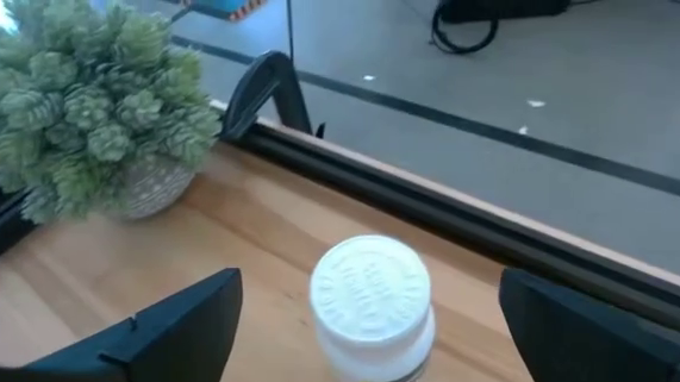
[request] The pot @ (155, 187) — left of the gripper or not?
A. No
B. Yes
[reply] B
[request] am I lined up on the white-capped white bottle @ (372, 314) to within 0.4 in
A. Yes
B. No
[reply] B
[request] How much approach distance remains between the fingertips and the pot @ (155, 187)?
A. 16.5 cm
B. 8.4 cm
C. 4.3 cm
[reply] A
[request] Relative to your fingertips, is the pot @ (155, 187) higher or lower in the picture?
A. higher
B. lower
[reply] A
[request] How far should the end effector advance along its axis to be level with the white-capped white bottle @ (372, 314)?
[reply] 1.7 cm.
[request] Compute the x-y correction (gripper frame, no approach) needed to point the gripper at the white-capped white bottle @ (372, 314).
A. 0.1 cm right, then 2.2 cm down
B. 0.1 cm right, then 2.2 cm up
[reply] A
